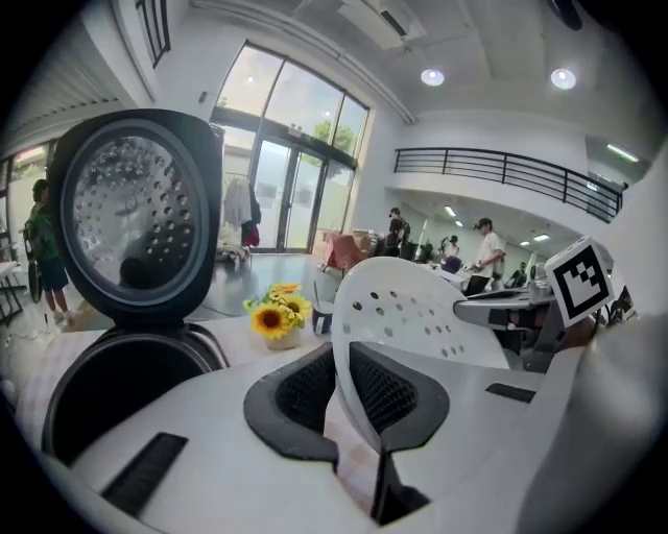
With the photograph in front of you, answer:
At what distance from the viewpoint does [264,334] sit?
32.3cm

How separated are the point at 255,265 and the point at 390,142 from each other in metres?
4.795

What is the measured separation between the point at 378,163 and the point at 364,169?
554 mm

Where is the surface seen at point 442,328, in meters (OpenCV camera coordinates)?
(0.108, 0.066, 0.144)

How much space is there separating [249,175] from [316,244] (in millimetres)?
2031

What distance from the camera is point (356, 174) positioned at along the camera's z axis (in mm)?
3792

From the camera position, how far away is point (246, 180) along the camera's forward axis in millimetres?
2147

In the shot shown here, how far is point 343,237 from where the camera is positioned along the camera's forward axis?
243.5cm

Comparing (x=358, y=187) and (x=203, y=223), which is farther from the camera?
(x=358, y=187)

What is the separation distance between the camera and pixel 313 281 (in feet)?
8.333

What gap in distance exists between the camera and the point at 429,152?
11.146 ft

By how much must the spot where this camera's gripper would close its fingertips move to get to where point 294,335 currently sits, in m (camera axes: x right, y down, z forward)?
(-0.129, 0.135, 0.291)

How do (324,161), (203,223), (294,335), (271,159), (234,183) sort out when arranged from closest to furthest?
(203,223) < (294,335) < (234,183) < (271,159) < (324,161)

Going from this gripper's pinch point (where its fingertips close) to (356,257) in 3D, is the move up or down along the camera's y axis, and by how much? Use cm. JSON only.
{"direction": "up", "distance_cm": 20.4}

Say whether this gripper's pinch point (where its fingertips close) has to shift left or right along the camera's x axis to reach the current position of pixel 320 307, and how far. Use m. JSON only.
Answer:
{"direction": "left", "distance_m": 0.065}

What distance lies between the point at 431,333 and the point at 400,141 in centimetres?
572.8

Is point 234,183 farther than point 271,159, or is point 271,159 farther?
point 271,159

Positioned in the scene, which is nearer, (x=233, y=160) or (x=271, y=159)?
(x=233, y=160)

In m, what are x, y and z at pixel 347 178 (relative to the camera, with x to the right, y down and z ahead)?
(0.196, -2.274, 3.829)

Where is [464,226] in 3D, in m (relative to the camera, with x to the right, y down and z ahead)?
(4.620, -1.444, 4.877)

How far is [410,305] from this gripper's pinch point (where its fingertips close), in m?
0.076

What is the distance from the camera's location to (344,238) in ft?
8.007

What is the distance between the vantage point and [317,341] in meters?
0.447

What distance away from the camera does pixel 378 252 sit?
3879 millimetres

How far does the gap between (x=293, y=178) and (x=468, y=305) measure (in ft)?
11.716

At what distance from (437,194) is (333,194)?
2709 mm

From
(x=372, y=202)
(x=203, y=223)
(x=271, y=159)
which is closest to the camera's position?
(x=203, y=223)
